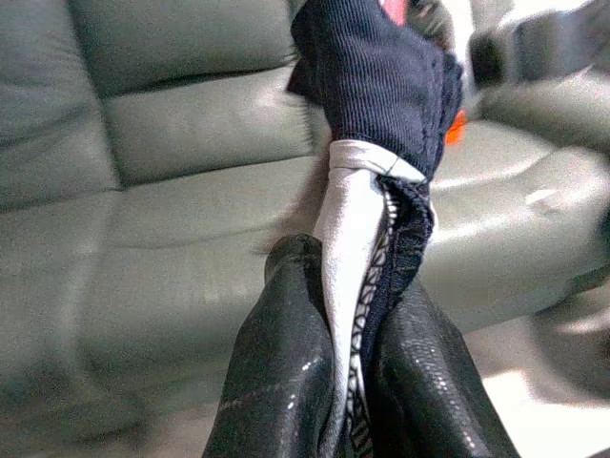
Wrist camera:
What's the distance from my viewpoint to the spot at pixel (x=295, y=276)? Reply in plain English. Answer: The depth of the spot at pixel (x=295, y=276) is 69 mm.
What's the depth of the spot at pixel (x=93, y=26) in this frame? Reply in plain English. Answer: The spot at pixel (x=93, y=26) is at a depth of 909 mm.
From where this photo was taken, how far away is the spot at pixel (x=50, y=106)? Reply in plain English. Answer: The depth of the spot at pixel (x=50, y=106) is 904 mm.
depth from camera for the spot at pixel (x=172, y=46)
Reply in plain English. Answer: The distance from the camera to the spot at pixel (x=172, y=46) comes out to 944 mm.
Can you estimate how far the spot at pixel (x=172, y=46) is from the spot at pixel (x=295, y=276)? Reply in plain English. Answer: The direct distance between the spot at pixel (x=295, y=276) and the spot at pixel (x=172, y=46) works out to 1040 mm.
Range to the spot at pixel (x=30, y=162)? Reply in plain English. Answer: The camera sees the spot at pixel (x=30, y=162) at a depth of 898 mm.
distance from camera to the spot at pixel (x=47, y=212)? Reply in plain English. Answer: Looking through the camera, the spot at pixel (x=47, y=212) is about 885 mm away.
